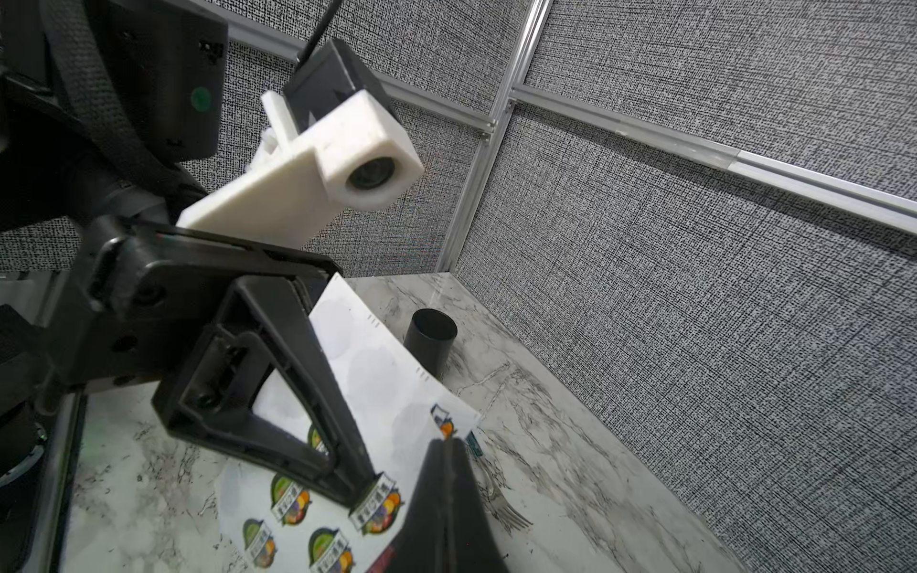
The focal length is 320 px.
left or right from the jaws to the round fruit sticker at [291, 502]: left
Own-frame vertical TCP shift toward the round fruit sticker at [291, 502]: down
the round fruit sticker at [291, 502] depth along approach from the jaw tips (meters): 0.007
